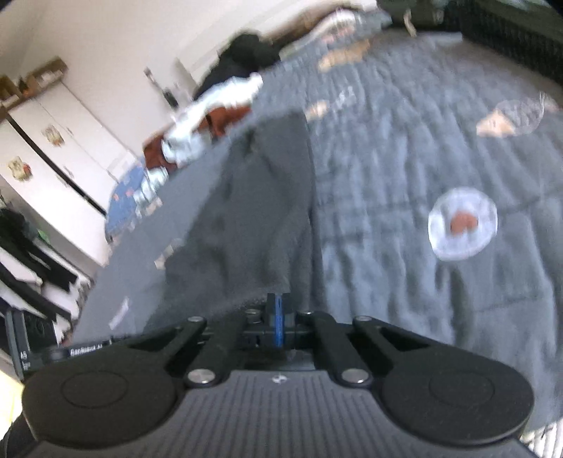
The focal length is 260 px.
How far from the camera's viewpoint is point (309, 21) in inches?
38.42

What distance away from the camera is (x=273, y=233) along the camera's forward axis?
267mm

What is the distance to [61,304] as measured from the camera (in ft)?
5.126

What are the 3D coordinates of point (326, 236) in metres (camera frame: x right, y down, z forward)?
(0.046, -0.001, 0.247)

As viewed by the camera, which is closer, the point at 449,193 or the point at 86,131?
the point at 449,193

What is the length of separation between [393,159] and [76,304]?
242.2 centimetres

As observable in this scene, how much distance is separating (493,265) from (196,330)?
18.3 cm

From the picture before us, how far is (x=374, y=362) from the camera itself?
65 millimetres

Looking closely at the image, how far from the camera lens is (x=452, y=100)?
244mm

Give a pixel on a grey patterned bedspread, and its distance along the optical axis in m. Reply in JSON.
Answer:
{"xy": [422, 159], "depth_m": 0.232}

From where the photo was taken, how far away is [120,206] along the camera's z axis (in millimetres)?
1126

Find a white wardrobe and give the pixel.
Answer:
(53,141)

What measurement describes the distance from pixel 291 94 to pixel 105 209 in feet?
6.195

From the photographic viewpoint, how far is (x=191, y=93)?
63.98 inches

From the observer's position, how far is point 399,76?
1.188 feet

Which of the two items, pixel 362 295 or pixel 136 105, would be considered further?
pixel 136 105

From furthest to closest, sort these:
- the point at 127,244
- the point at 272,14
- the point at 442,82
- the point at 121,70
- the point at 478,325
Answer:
the point at 121,70, the point at 272,14, the point at 127,244, the point at 442,82, the point at 478,325

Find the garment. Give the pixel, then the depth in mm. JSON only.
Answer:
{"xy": [253, 218], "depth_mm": 302}

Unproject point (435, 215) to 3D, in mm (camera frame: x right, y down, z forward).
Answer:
(131, -18, 191)

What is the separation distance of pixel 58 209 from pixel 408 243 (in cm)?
220.2
